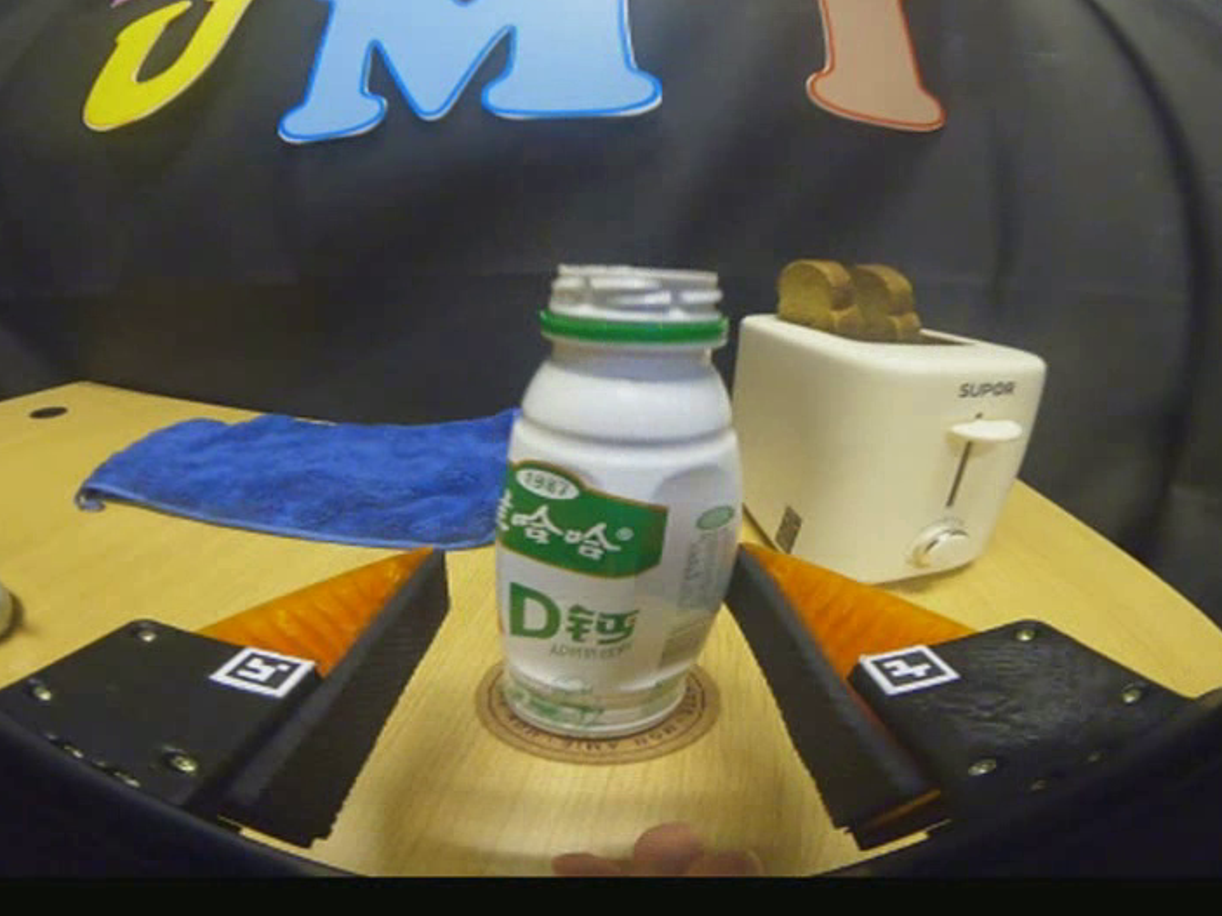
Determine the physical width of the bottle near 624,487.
About 2.2 in.
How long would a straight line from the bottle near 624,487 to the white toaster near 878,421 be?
About 7.0 in.
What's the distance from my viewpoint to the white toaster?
About 8.5 in.
